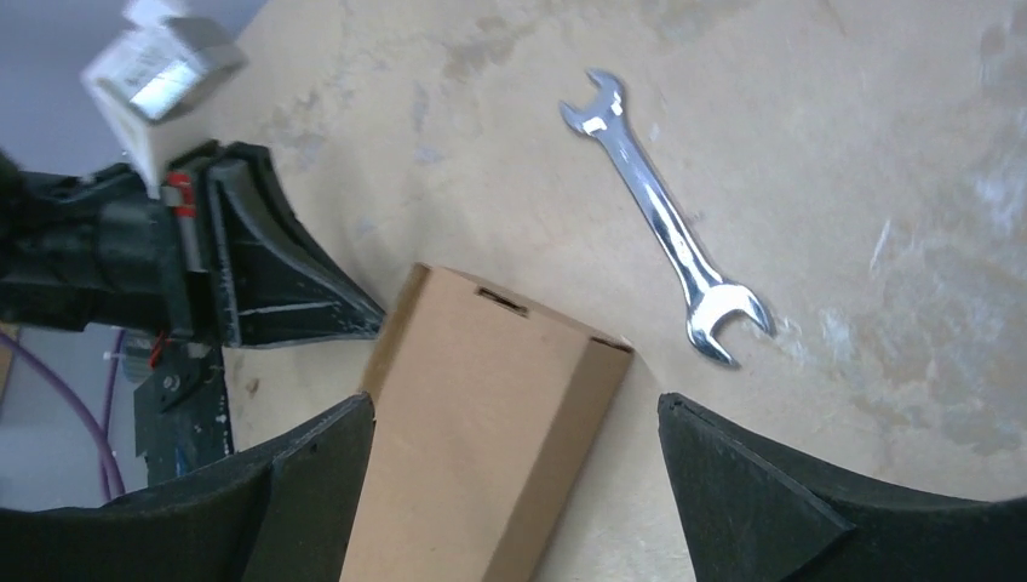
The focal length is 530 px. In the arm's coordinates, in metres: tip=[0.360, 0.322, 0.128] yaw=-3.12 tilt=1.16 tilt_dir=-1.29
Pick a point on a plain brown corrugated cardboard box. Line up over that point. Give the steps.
Plain brown corrugated cardboard box: pixel (493, 376)
Where the gripper would land: (641, 412)
Gap right in the picture ~ -0.047 m
Gap up in the picture ~ 0.014 m
Picture right, in the arm's axes = (cos(yaw), sin(yaw)) = (cos(-3.12), sin(-3.12)) = (-1.000, -0.022)
Picture up, in the arm's axes = (-sin(yaw), cos(yaw)) = (0.022, -1.000)
Move = gap right * picture right + gap up * picture up = -0.047 * (-1.000, -0.022) + 0.014 * (0.022, -1.000) = (0.047, -0.013) m
Goal = tip + move = (0.360, 0.322) + (0.047, -0.013) = (0.407, 0.309) m
Length of the move = sqrt(0.047**2 + (-0.013)**2) = 0.049 m
Already lined up (within 0.02 m)? 0.049 >= 0.02, so no
